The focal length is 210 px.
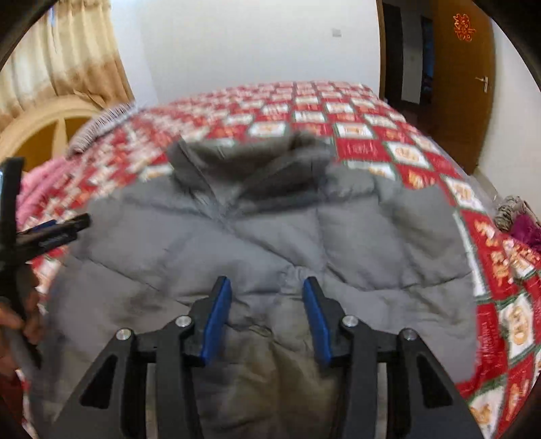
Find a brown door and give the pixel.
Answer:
(463, 84)

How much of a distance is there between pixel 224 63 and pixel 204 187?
2071 mm

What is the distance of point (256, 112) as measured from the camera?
1.807ft

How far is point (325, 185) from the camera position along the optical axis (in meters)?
0.230

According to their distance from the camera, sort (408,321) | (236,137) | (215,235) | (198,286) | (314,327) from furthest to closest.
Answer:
(236,137) > (215,235) > (198,286) > (408,321) > (314,327)

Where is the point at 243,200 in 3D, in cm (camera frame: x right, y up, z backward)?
(-2.4, 3.2, -22.8)

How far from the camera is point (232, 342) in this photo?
0.427 ft

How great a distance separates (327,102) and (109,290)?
740 millimetres

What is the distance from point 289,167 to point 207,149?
0.116 m

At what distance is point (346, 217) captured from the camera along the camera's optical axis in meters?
0.185

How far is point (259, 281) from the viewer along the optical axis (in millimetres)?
162

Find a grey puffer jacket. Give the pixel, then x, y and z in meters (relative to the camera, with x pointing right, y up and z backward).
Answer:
[271, 236], at (0.005, -0.007, -0.187)

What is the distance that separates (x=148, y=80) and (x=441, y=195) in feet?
8.605

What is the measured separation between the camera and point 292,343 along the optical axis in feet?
0.402

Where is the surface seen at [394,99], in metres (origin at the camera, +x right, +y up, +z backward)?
(2.218, 2.255, -2.530)

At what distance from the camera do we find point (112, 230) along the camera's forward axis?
0.221 meters

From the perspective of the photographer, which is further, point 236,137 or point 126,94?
point 126,94

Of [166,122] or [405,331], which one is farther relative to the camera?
[166,122]

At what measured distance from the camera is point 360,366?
0.168ft
